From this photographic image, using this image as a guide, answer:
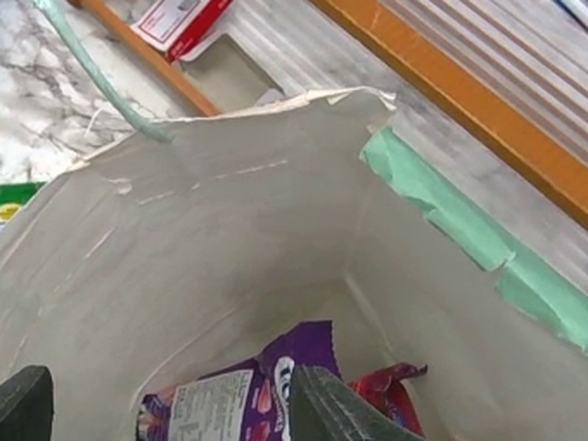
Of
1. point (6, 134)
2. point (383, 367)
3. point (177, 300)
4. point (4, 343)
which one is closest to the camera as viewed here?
point (4, 343)

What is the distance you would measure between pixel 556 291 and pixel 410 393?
0.187 m

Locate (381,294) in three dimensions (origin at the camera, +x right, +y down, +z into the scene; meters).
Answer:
(0.046, 0.041, 0.376)

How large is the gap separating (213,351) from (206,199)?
17.6 cm

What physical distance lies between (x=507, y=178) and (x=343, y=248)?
18.2cm

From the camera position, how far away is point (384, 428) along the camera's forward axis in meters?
0.104

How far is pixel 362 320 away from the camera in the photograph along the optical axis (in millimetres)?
406

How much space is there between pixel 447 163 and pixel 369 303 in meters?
0.140

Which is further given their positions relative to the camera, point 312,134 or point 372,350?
point 372,350

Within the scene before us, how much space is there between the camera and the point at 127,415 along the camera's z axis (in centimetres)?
37.6

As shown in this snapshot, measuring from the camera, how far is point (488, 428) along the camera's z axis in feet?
1.108

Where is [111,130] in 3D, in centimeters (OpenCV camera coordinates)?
(-13.4, -6.6, 49.7)

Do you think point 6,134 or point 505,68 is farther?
point 6,134

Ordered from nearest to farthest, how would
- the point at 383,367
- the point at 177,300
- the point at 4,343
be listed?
the point at 4,343
the point at 177,300
the point at 383,367

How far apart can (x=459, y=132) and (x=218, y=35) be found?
0.183 m

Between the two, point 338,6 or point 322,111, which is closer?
point 322,111

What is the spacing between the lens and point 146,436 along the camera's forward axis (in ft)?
1.250

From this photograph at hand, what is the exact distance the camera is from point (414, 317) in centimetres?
35.6

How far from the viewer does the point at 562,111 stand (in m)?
0.340

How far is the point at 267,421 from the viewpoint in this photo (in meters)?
0.325

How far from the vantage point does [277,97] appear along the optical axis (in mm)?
480

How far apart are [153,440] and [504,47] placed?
27.5 centimetres

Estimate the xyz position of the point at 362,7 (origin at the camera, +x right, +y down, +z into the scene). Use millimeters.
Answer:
(31, -101, 343)
